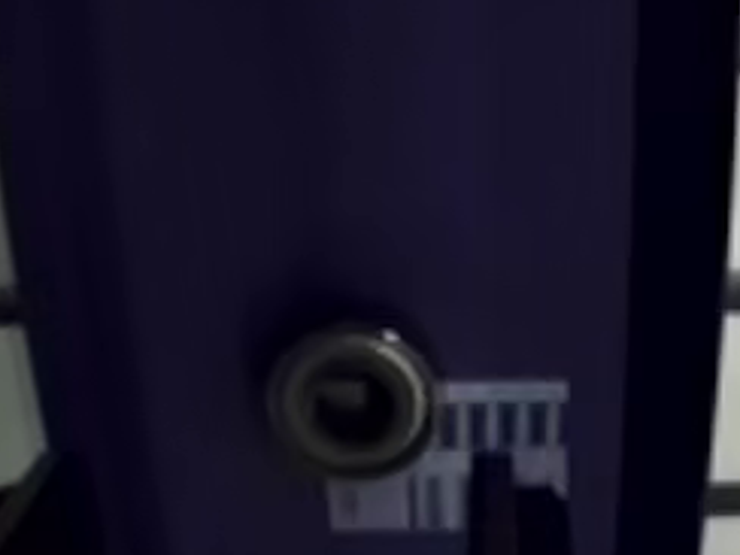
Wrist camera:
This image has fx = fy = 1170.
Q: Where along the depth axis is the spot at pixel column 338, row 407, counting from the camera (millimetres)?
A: 231 millimetres.
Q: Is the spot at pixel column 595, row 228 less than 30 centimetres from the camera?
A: Yes.
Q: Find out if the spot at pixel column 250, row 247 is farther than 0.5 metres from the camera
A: No.
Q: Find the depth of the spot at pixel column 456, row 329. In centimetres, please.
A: 22.7 centimetres.
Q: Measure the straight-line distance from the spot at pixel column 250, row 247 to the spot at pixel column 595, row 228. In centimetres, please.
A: 6.6 centimetres.
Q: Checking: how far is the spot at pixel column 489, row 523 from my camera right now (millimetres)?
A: 148 millimetres.
